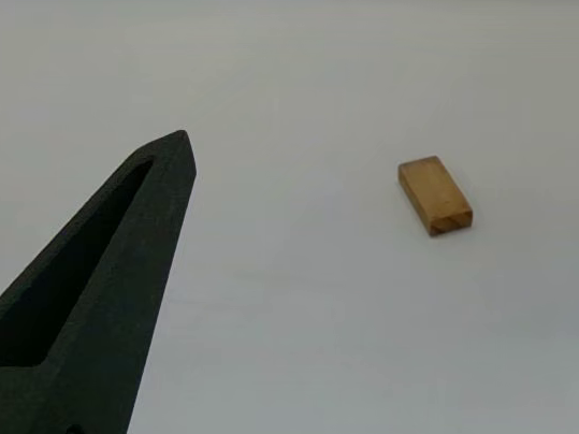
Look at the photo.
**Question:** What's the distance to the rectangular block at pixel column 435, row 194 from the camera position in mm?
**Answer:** ~429 mm

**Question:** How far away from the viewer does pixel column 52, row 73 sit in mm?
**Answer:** ~633 mm

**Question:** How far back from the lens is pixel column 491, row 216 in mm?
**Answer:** ~438 mm

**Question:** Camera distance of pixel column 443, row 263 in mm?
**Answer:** ~413 mm

